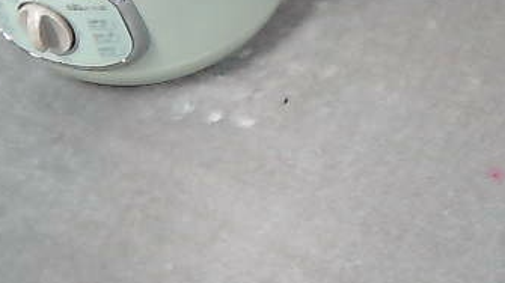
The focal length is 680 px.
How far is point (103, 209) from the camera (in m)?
0.477
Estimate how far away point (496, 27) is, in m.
0.515
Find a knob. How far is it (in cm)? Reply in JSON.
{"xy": [50, 32], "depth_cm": 45.2}
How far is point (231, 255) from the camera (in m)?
0.450
